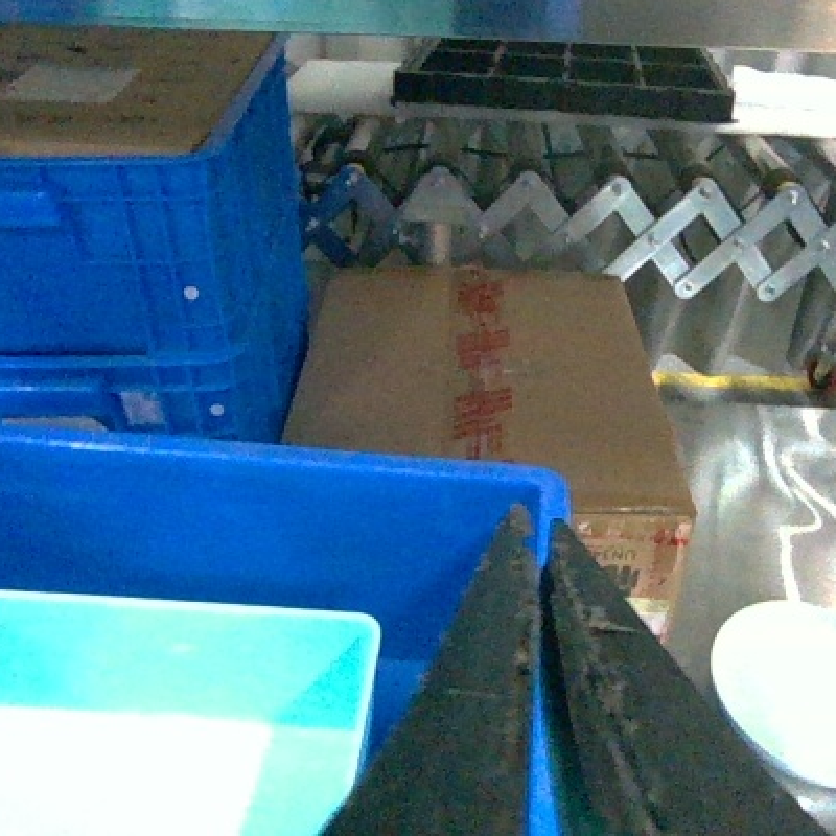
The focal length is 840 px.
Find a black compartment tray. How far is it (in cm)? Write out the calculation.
Position in the image: (565, 80)
Edges: (397, 72), (733, 90)
Span in pixels = √((733 - 397)² + (90 - 72)²) = 336 px
Physical span ≈ 46.5 cm
Depth = focal length × physical span / span in pixels = 840 × 46.5 / 336 = 116.2 cm
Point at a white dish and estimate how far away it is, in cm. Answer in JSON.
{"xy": [816, 690], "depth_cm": 78.0}
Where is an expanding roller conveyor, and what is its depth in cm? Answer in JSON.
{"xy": [711, 222], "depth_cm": 108.9}
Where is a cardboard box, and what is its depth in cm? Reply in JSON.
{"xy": [483, 377], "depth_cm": 89.2}
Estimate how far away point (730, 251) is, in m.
1.101
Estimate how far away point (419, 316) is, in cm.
98.8
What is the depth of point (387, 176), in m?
1.119
